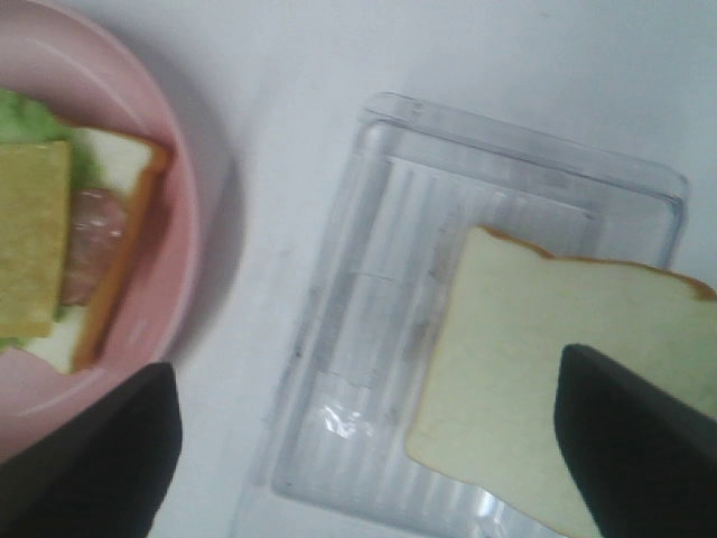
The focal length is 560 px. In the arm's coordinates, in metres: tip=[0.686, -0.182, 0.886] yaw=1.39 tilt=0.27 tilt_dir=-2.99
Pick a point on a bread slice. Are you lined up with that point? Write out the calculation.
Bread slice: at (523, 303)
Spot straight below the gripper: (377, 280)
Error right in the picture ≈ 0.060 m
Error up in the picture ≈ -0.001 m
Picture right, in the arm's axes = (cos(yaw), sin(yaw)) = (cos(1.39), sin(1.39)) = (0.180, 0.984)
Picture up, in the arm's axes = (-sin(yaw), cos(yaw)) = (-0.984, 0.180)
Move = error right * picture right + error up * picture up = 0.060 * (0.180, 0.984) + (-0.001) * (-0.984, 0.180) = (0.012, 0.059) m
Target = tip + move = (0.686, -0.182) + (0.012, 0.059) = (0.698, -0.123) m
Length of the move = sqrt(0.012^2 + 0.059^2) = 0.060 m
Lined up (within 0.02 m)? 0.060 >= 0.02, so no
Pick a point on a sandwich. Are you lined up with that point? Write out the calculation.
Sandwich: at (78, 185)
Spot straight below the gripper: (377, 280)
Error right in the picture ≈ -0.124 m
Error up in the picture ≈ 0.043 m
Picture right, in the arm's axes = (cos(yaw), sin(yaw)) = (cos(1.39), sin(1.39)) = (0.180, 0.984)
Picture up, in the arm's axes = (-sin(yaw), cos(yaw)) = (-0.984, 0.180)
Move = error right * picture right + error up * picture up = -0.124 * (0.180, 0.984) + 0.043 * (-0.984, 0.180) = (-0.065, -0.114) m
Target = tip + move = (0.686, -0.182) + (-0.065, -0.114) = (0.621, -0.296) m
Length of the move = sqrt((-0.065)^2 + (-0.114)^2) = 0.131 m
Lined up (within 0.02 m)? 0.131 >= 0.02, so no
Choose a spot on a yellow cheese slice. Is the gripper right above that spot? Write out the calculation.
Yellow cheese slice: at (34, 168)
Spot straight below the gripper: (377, 280)
Error right in the picture ≈ -0.141 m
Error up in the picture ≈ 0.050 m
Picture right, in the arm's axes = (cos(yaw), sin(yaw)) = (cos(1.39), sin(1.39)) = (0.180, 0.984)
Picture up, in the arm's axes = (-sin(yaw), cos(yaw)) = (-0.984, 0.180)
Move = error right * picture right + error up * picture up = -0.141 * (0.180, 0.984) + 0.050 * (-0.984, 0.180) = (-0.075, -0.130) m
Target = tip + move = (0.686, -0.182) + (-0.075, -0.130) = (0.611, -0.312) m
Length of the move = sqrt((-0.075)^2 + (-0.130)^2) = 0.150 m
Lined up (within 0.02 m)? 0.150 >= 0.02, so no
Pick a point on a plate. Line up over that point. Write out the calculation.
Plate: at (58, 58)
Spot straight below the gripper: (377, 280)
Error right in the picture ≈ -0.143 m
Error up in the picture ≈ 0.100 m
Picture right, in the arm's axes = (cos(yaw), sin(yaw)) = (cos(1.39), sin(1.39)) = (0.180, 0.984)
Picture up, in the arm's axes = (-sin(yaw), cos(yaw)) = (-0.984, 0.180)
Move = error right * picture right + error up * picture up = -0.143 * (0.180, 0.984) + 0.100 * (-0.984, 0.180) = (-0.124, -0.123) m
Target = tip + move = (0.686, -0.182) + (-0.124, -0.123) = (0.562, -0.305) m
Length of the move = sqrt((-0.124)^2 + (-0.123)^2) = 0.175 m
Lined up already (within 0.02 m)? 0.175 >= 0.02, so no
